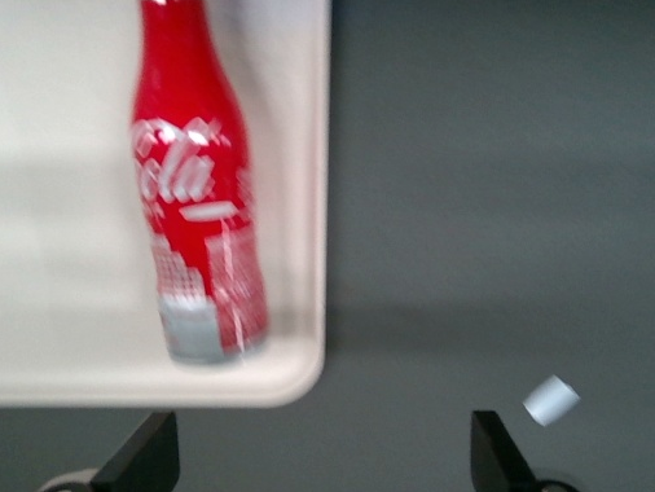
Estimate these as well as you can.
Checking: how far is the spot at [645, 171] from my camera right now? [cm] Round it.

27 centimetres

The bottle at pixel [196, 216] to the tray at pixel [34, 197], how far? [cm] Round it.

11 centimetres

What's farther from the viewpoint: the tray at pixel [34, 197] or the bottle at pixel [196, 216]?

the tray

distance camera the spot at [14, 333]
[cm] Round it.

29 centimetres

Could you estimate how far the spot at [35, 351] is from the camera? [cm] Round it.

29 centimetres

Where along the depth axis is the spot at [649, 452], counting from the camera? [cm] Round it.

32 centimetres

